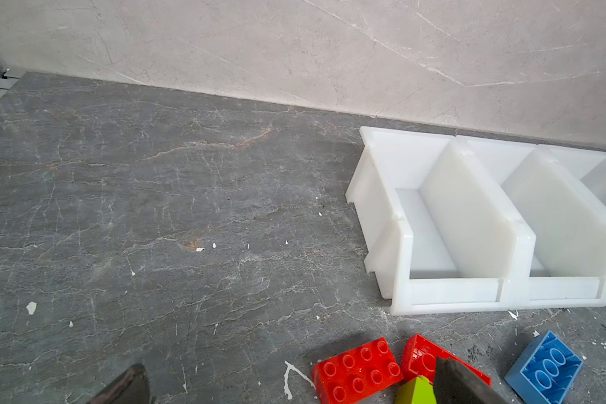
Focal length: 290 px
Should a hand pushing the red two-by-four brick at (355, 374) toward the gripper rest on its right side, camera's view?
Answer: yes
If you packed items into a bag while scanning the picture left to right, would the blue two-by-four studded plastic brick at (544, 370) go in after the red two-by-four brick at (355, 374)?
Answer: yes
